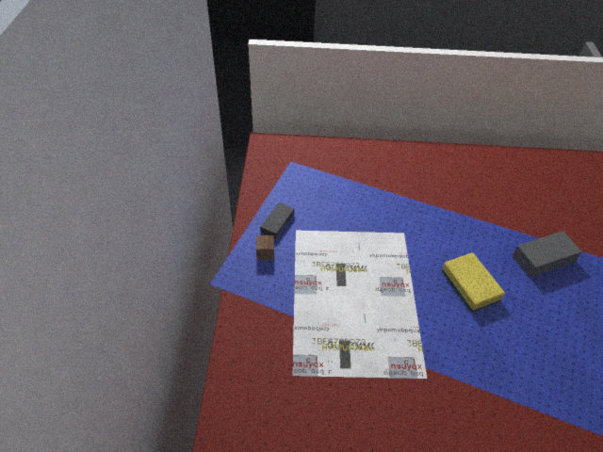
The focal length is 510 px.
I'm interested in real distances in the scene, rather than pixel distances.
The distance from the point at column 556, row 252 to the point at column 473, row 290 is 7.3 inches.
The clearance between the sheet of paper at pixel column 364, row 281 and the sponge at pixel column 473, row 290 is 2.3 inches.
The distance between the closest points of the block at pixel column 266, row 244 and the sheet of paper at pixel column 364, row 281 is 1.5 inches.
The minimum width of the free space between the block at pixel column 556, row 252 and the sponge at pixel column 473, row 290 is 3.1 inches.
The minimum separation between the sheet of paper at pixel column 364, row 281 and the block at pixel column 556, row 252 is 7.8 inches.
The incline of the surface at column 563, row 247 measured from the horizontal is 0°.
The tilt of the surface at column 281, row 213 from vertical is 90°.
